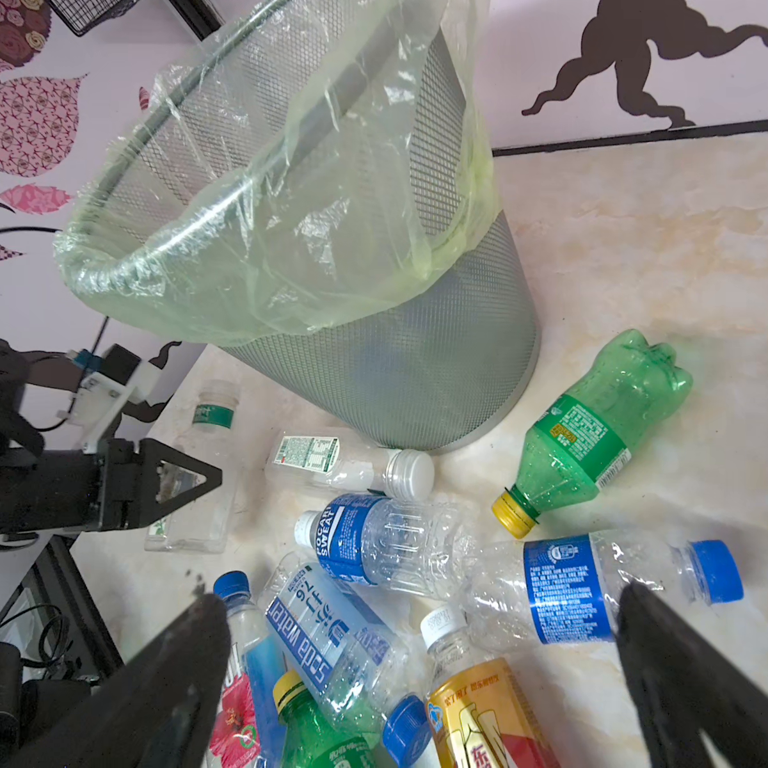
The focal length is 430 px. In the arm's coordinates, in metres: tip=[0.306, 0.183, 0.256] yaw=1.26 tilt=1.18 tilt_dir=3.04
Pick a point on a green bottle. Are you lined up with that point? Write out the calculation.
Green bottle: pixel (582, 441)
Going straight down, the gripper lands at: (599, 681)
Offset right in the picture ≈ 0.029 m (as if seen from straight overhead; perspective puts the point's pixel left of the landing spot)
Offset up in the picture ≈ 0.118 m
Picture right, in the arm's axes = (cos(yaw), sin(yaw)) = (cos(1.26), sin(1.26)) = (0.306, 0.952)
Picture up, in the arm's axes = (-sin(yaw), cos(yaw)) = (-0.952, 0.306)
Move = offset right · picture right + offset up · picture up = 0.029 · (0.306, 0.952) + 0.118 · (-0.952, 0.306) = (-0.103, 0.064) m
New position = tip + move = (0.306, 0.183) + (-0.103, 0.064) = (0.203, 0.247) m
Distance to move = √((-0.103)² + 0.064²) = 0.121 m
Lined up (within 0.02 m)? 0.121 ≥ 0.02, so no
